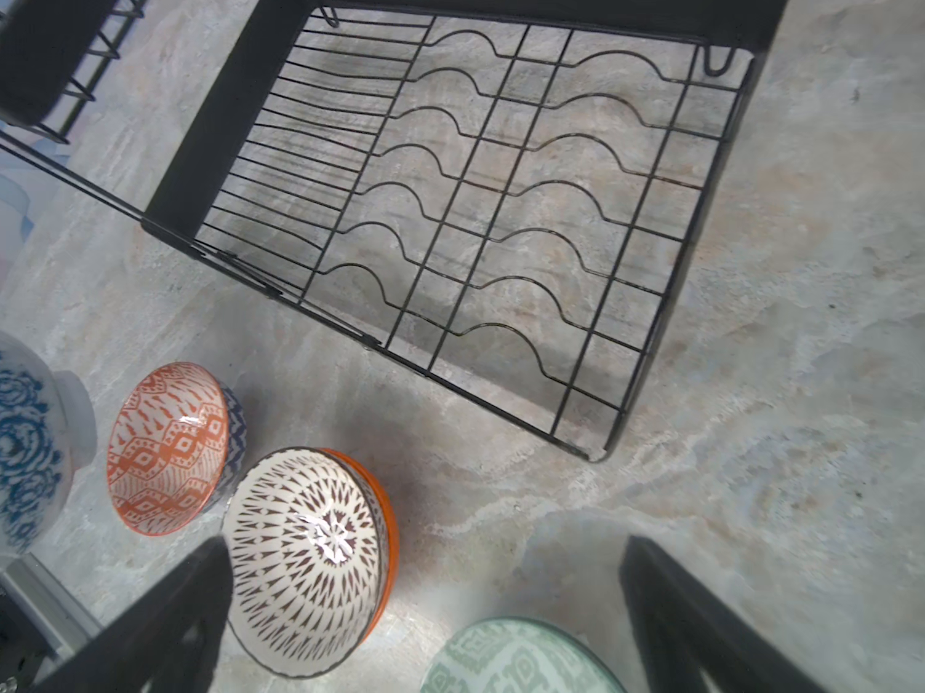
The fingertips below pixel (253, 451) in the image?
Yes.
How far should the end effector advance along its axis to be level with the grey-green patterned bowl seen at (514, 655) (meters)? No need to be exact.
0.05 metres from the fingertips.
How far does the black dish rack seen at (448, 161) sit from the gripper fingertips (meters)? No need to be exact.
0.30 metres, roughly.
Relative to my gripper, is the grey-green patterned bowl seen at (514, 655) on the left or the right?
Right, as far as I can tell.
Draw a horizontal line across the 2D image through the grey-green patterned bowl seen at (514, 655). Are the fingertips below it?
No.
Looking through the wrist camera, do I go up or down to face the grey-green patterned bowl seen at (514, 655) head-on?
Down in the wrist-cam view.
